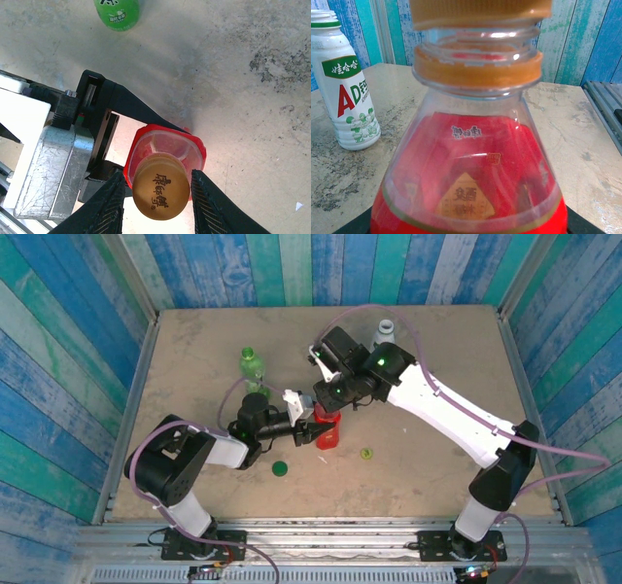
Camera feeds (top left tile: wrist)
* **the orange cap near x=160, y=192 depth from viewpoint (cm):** 9.4
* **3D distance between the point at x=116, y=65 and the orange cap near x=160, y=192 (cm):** 27.6
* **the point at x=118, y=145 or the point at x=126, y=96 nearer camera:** point at x=126, y=96
